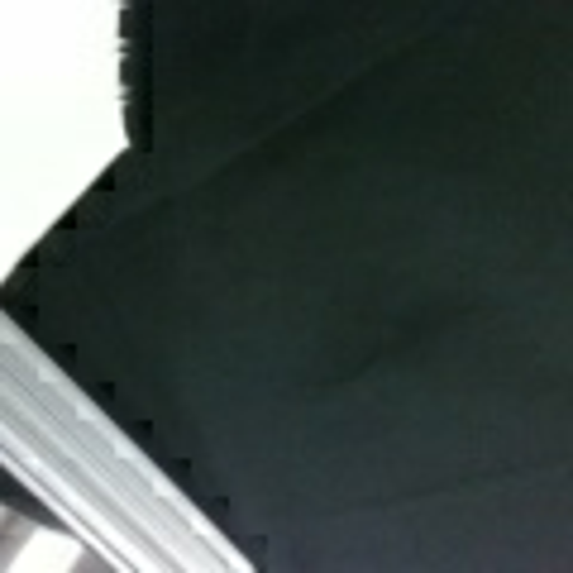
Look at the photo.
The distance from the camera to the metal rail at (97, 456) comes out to forty-one centimetres.
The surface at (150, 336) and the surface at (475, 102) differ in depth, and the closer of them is the surface at (475, 102).
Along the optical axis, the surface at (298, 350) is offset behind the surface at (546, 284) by ten centimetres.
